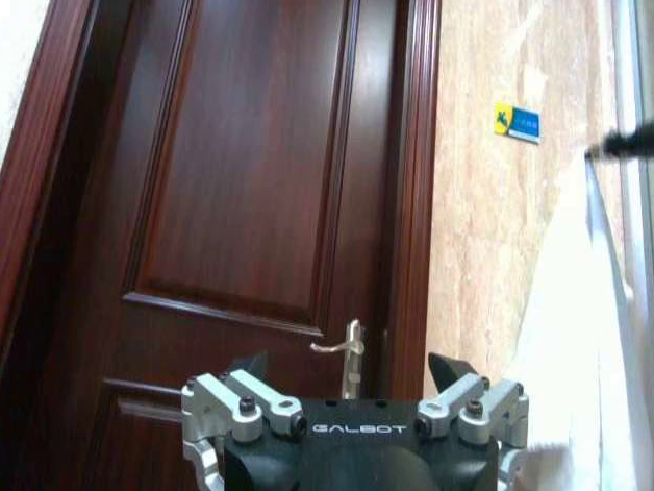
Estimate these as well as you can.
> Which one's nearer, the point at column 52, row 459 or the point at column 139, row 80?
point at column 52, row 459
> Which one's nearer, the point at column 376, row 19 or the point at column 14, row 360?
point at column 14, row 360
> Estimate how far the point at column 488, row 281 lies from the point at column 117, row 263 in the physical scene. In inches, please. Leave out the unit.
31.8
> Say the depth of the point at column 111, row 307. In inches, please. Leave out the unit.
28.1
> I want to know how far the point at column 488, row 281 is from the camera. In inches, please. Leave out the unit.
29.0
